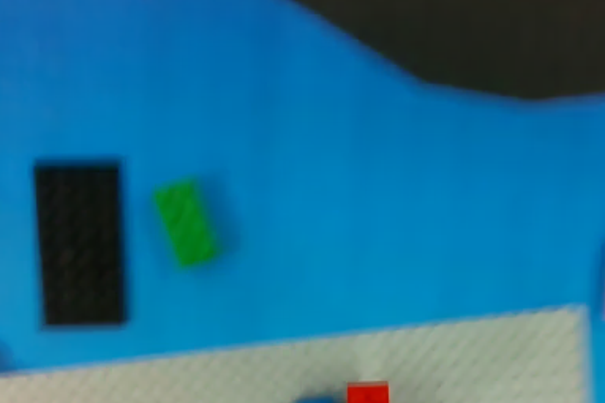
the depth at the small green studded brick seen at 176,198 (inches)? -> 10.8
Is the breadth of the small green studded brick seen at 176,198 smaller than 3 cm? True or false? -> true
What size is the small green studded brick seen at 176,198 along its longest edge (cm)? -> 3.1
